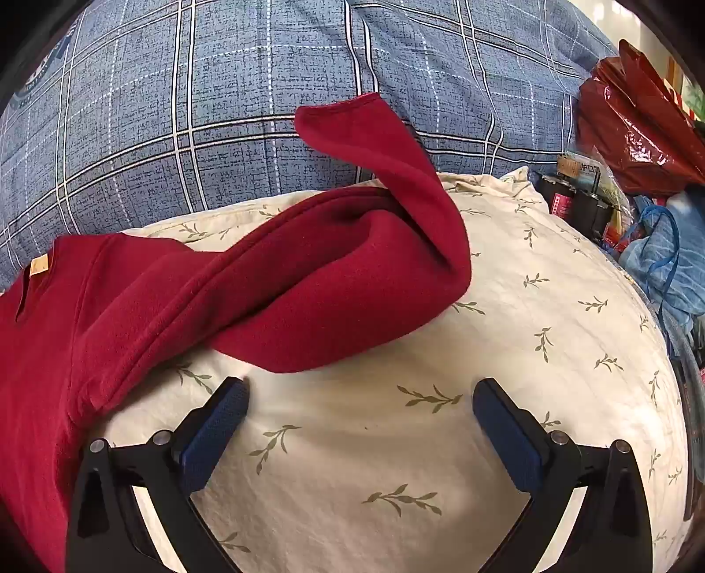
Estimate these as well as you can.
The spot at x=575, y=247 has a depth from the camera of 6.7 inches.
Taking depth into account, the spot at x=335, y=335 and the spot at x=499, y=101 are 11.6 inches apart.
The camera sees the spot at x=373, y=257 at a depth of 3.9 inches.
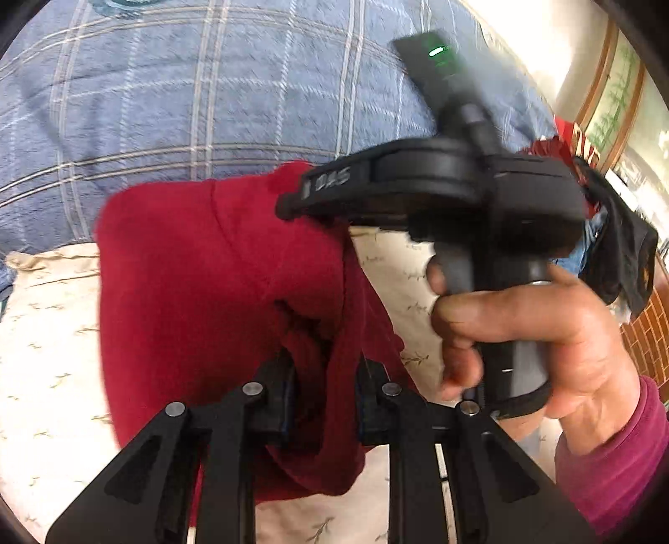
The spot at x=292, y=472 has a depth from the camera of 3.2 inches.
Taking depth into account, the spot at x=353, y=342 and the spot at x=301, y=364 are 0.9 inches apart.
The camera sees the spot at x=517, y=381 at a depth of 3.4 inches.
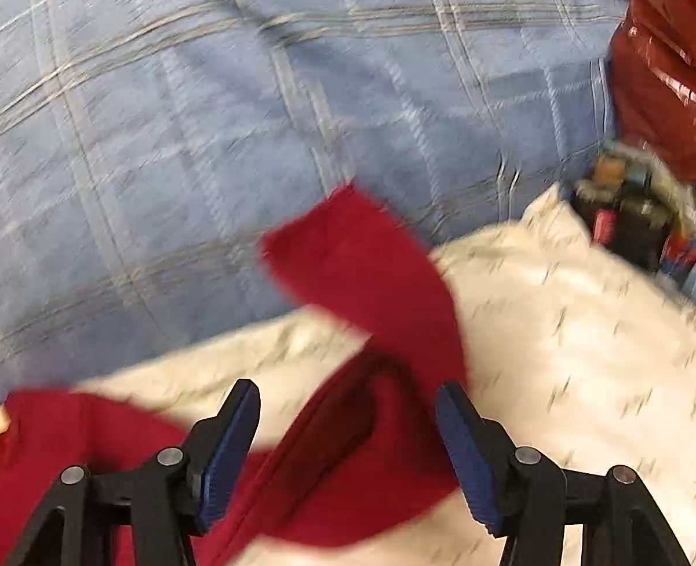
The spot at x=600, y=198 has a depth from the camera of 10.3 inches.
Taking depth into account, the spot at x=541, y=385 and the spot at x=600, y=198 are 7.9 inches apart.
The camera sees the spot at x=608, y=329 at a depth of 7.5 inches.
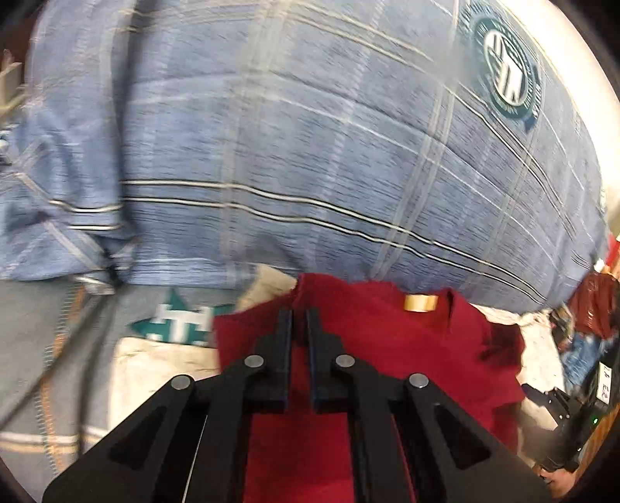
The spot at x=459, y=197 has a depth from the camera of 7.7 inches.
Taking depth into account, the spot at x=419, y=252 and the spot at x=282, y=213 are 5.7 inches apart.
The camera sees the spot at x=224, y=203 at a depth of 6.9 inches.
